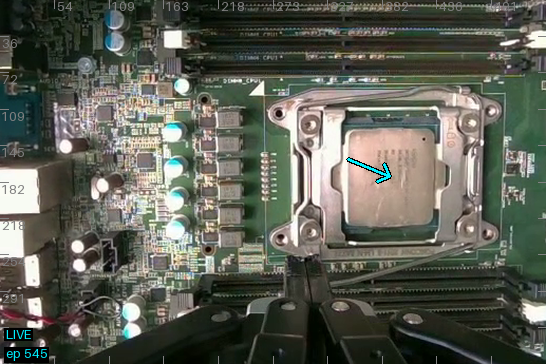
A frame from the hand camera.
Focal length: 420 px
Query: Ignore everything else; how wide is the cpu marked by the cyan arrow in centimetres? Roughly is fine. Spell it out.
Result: four centimetres
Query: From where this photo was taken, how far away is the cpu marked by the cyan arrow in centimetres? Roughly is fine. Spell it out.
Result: eighteen centimetres
